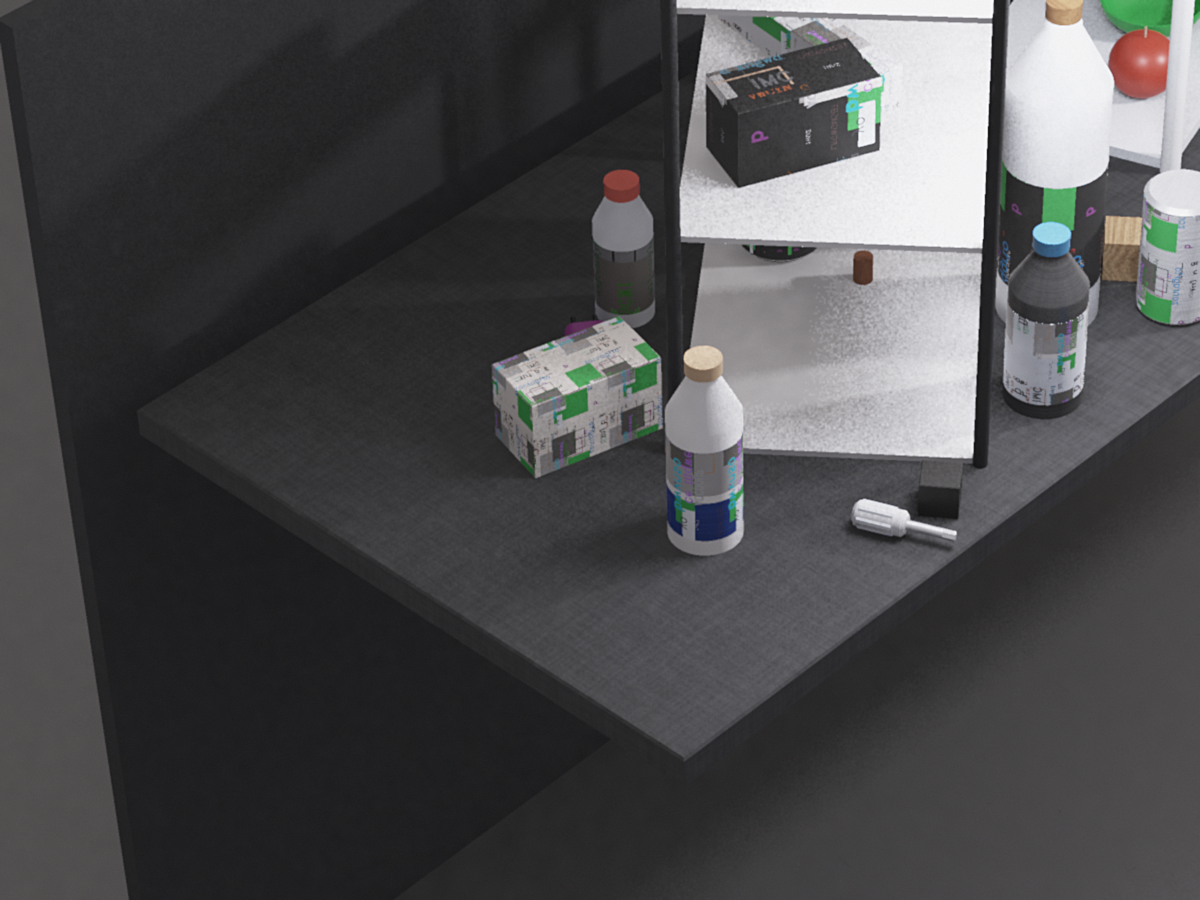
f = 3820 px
How far from the camera would you say the bottle at (1046, 328) is (cm)? Roughly is fine. Answer in a sentence. Answer: It's about 312 cm away.
How far does the cap at (863, 267) lie from the point of view of this shot (cm)? Roughly is fine. Answer in a sentence. Answer: The camera is 331 cm from the cap at (863, 267).
Out of the screwdriver at (892, 521) and point (48, 449), which is closer in? Tell me briefly. Answer: Going with the screwdriver at (892, 521).
Please determine whether point (1151, 260) is closer to the camera than point (1076, 833). Answer: Yes
how far away is point (903, 86) from the camera in this shot
Give it in cm. Roughly is fine. Tell me briefly. Answer: Maybe 317 cm.
Are the camera and point (698, 459) less than 480 cm apart? Answer: Yes
Find the depth of point (939, 502). Give it in cm. Roughly is fine. Tell me briefly. Answer: 307 cm or so.
